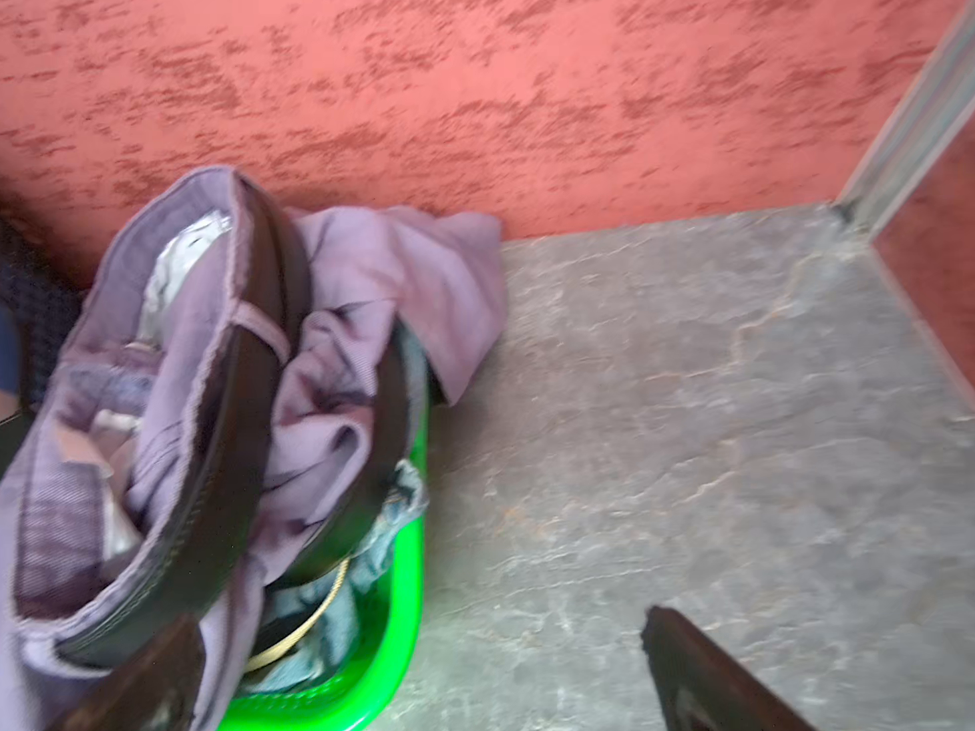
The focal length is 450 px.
Say whether the green basket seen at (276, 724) is less than 310 millimetres from the pincer tips.
=> Yes
